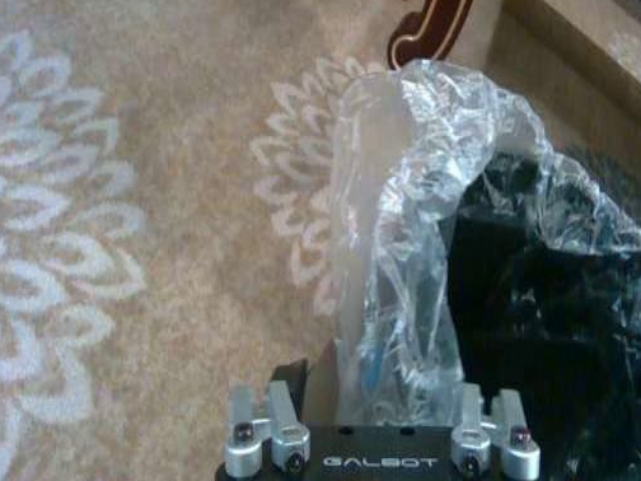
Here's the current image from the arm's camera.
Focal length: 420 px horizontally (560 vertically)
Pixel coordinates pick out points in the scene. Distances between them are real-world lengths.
The segment joining the spot at (43, 334) and the spot at (78, 404) has a length of 6 cm.
The 3D distance between the spot at (31, 386) and the spot at (10, 68) comes to 28 cm.
The distance of the spot at (609, 76) from the spot at (87, 34) is about 117 cm.
In terms of distance to the camera, between the spot at (87, 34) and the spot at (185, 428) the larger belongs to the spot at (87, 34).
The distance between the camera and the spot at (609, 76) comes out to 103 cm.
Between the spot at (10, 68) and the spot at (31, 386), the object deeper in the scene is the spot at (10, 68).
The distance between the lens and the spot at (78, 404) is 36 cm.
